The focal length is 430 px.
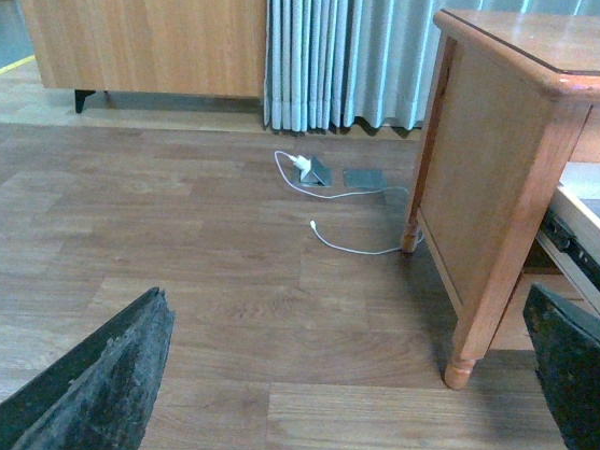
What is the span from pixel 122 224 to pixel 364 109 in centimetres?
98.9

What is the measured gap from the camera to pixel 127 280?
91.5 centimetres

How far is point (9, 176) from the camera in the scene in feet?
4.16

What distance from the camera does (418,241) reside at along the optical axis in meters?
1.05

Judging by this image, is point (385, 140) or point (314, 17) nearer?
point (314, 17)

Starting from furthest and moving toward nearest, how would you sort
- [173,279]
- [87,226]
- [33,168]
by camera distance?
[33,168] → [87,226] → [173,279]

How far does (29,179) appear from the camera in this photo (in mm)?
1254

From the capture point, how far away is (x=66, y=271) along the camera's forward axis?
0.93 m

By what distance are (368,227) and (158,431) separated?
678 millimetres

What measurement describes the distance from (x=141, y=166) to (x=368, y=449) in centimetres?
106.2

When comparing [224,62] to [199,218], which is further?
[224,62]

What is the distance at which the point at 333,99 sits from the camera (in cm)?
155.9

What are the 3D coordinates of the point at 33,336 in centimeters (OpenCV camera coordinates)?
(-48.7, 20.4, 78.2)

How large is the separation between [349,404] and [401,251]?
0.44 meters

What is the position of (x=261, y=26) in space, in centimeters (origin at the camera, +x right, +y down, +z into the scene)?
(-13.5, -69.5, 148.8)

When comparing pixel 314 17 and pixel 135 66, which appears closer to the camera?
pixel 314 17

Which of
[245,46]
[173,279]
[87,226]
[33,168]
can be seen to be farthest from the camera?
[245,46]

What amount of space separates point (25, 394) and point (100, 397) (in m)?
0.01

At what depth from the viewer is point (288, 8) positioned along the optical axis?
134.0 centimetres

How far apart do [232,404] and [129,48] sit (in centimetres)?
136.5

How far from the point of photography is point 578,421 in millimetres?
81

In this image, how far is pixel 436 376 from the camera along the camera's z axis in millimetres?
734

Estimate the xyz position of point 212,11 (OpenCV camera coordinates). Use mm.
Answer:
(-300, -737, 1463)
